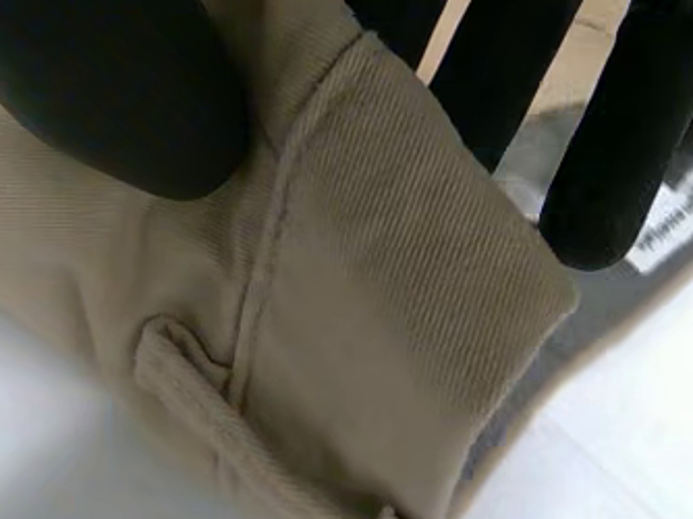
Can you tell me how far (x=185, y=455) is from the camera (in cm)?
18.4

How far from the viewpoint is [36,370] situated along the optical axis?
7.36 inches

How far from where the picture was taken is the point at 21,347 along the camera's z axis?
0.620 feet

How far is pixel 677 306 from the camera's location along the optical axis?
0.931 feet

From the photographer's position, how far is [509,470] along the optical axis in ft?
0.717
